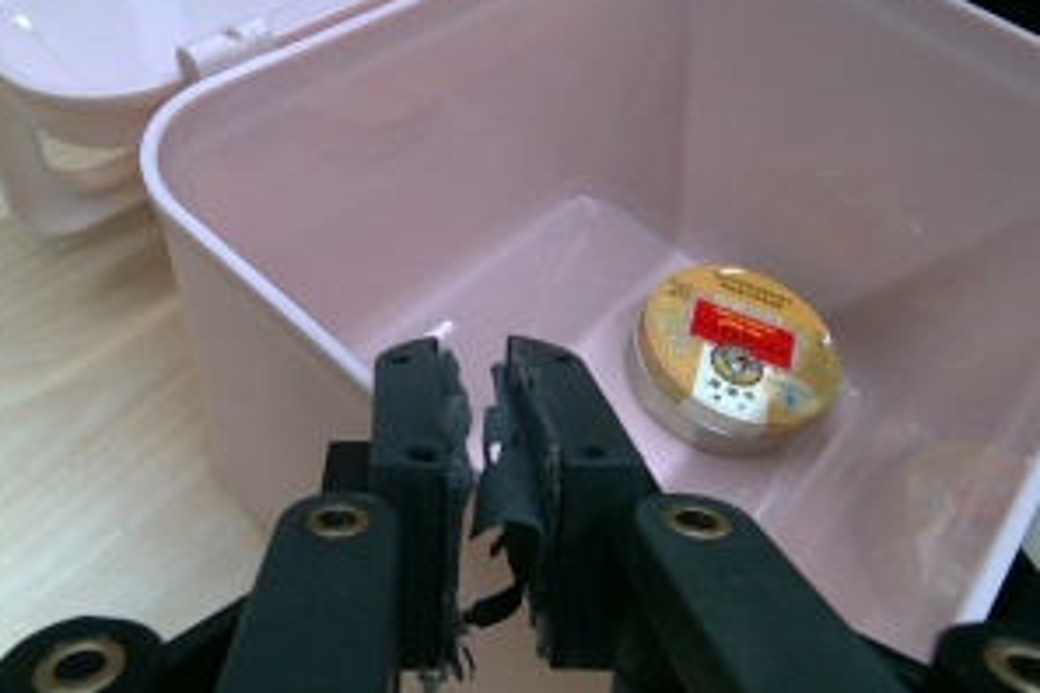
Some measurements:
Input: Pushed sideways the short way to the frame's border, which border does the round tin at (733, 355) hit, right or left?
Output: Right
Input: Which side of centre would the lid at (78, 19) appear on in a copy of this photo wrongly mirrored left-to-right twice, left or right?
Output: Left
